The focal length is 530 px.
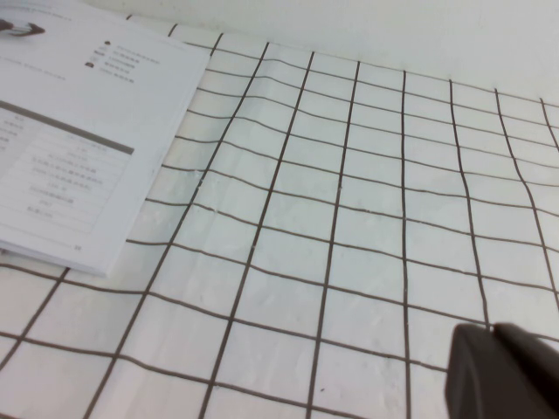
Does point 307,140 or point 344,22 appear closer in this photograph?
point 307,140

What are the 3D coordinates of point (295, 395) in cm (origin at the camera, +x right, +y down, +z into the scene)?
(0.9, 8.9, 26.9)

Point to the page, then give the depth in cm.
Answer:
(79, 148), 35.5 cm

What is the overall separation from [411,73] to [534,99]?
0.134 metres

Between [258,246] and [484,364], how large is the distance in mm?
248

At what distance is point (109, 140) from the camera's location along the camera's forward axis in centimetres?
37.3

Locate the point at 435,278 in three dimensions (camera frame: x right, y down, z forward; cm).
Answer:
(10.3, 3.8, 34.7)

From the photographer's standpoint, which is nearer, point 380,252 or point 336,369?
point 336,369

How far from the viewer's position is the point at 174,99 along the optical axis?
440 mm

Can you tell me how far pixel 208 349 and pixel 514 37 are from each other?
0.453 meters

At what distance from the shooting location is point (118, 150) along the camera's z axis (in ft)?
1.216

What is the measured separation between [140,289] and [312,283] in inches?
4.01

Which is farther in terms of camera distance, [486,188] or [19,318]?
[486,188]

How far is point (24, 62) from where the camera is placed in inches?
15.55

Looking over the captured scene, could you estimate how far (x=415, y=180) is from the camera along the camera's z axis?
426 millimetres

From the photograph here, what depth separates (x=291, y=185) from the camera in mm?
392

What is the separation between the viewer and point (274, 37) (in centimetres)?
56.7

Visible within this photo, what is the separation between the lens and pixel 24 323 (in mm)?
271
